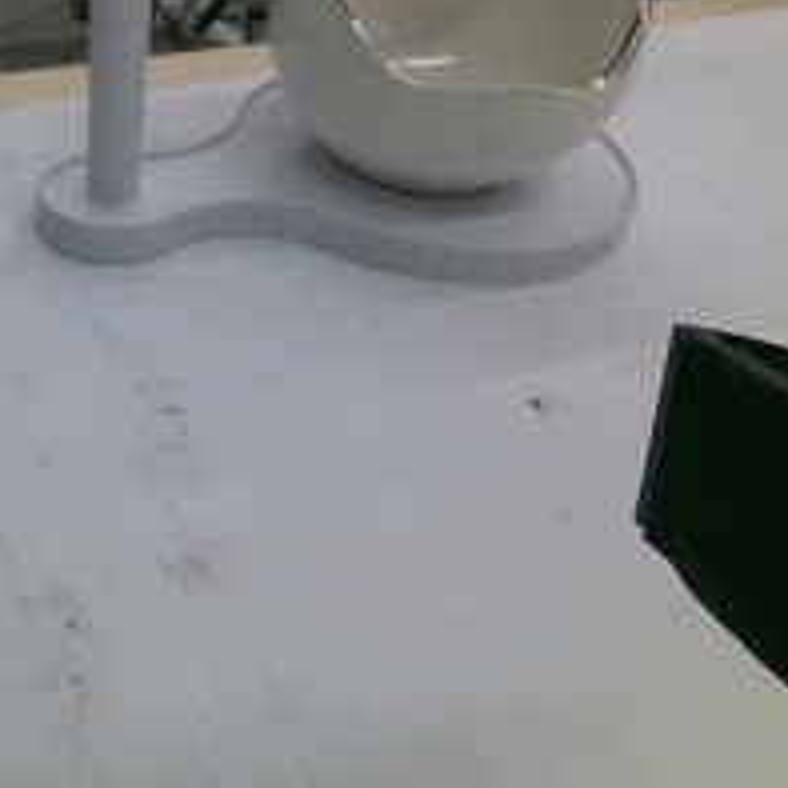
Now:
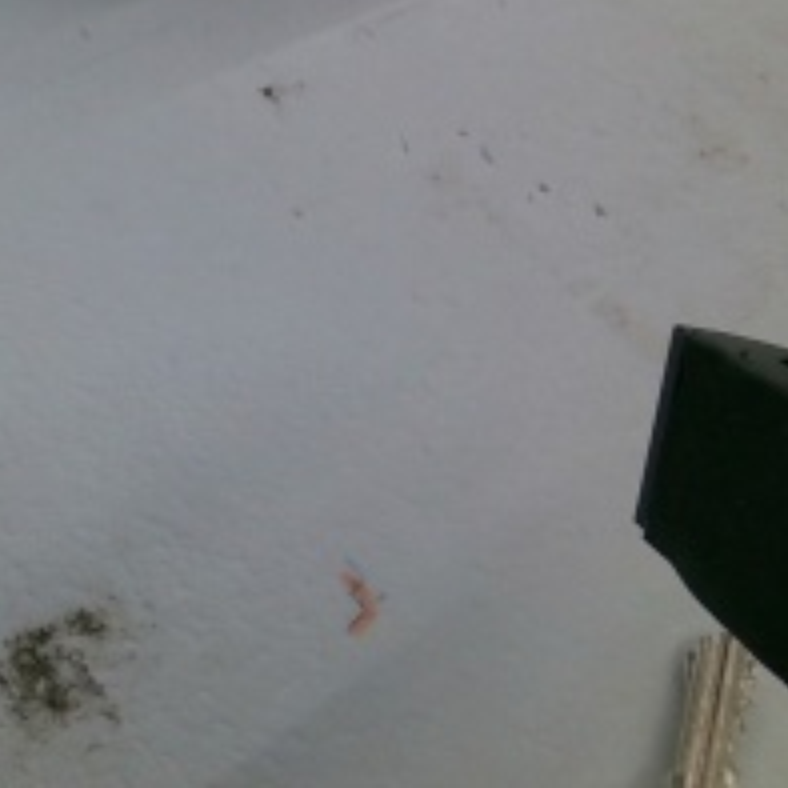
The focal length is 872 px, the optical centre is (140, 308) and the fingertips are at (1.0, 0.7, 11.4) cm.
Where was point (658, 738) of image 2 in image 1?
out of view
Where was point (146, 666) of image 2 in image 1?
out of view
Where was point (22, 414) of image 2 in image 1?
[314, 637]
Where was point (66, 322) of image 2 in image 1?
[354, 565]
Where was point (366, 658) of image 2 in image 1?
out of view
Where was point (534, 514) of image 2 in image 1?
out of view
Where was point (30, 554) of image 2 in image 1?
[316, 766]
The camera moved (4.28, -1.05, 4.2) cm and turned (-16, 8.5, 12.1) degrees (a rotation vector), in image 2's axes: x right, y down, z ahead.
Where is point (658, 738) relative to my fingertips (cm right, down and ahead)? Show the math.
In image 1: out of view, so can't triangulate
Depth by eye ≈ 14.4 cm
Right of the camera ≈ 8.7 cm
Down from the camera ≈ 7.2 cm
Offset = (right, down, depth) - fingertips = (8.7, 7.2, 14.4) - (1.0, 0.7, 11.4) = (7.7, 6.5, 3.0) cm
Between the fingers? no
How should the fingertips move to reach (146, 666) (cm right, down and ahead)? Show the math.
In image 1: out of view, so can't triangulate
Depth by eye ≈ 15.0 cm
Right of the camera = (x - centre x) * depth / focal length = (146 - 140) * 15.0 / 872 = 0.1 cm
Down from the camera = (y - centre y) * depth / focal length = (666 - 308) * 15.0 / 872 = 6.2 cm
Offset = (right, down, depth) - fingertips = (0.1, 6.2, 15.0) - (1.0, 0.7, 11.4) = (-0.9, 5.5, 3.6) cm
Between the fingers? no
